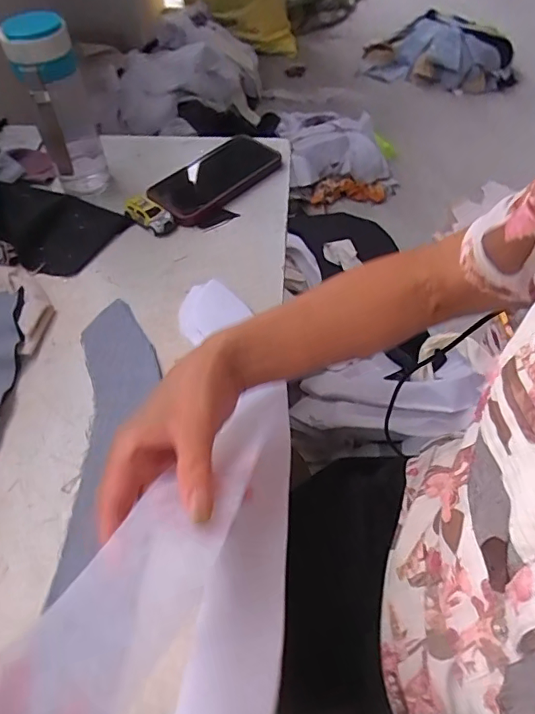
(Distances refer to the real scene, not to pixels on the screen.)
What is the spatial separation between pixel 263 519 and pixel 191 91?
1.211m

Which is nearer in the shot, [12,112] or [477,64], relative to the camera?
[12,112]

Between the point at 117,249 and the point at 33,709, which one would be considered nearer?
the point at 33,709

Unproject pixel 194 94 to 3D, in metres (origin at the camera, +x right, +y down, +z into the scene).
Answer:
(-0.185, -0.666, 1.252)

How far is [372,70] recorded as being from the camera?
61.65 inches

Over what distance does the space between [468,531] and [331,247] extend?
79.4cm

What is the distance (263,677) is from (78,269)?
412 mm

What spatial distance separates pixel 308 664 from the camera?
423 millimetres

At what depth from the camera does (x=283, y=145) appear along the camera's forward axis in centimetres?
65.3

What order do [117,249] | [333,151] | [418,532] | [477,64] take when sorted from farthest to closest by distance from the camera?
[477,64] → [333,151] → [117,249] → [418,532]

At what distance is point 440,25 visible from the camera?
147.6 cm

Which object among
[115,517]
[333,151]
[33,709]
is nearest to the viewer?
[33,709]

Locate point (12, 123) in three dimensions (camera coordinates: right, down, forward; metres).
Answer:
(-0.362, -0.332, 0.705)

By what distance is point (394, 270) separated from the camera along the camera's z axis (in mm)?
386

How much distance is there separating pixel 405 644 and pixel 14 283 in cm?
47.8

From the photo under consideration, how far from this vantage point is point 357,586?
1.413 ft

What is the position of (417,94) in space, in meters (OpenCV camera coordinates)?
(0.451, -0.791, 1.491)

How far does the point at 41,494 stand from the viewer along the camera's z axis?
40.1 cm

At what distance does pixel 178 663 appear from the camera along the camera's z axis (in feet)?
1.103

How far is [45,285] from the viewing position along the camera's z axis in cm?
52.5

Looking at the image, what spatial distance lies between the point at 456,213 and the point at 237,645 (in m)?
1.080

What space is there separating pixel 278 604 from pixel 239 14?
71.87 inches

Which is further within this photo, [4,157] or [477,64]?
[477,64]
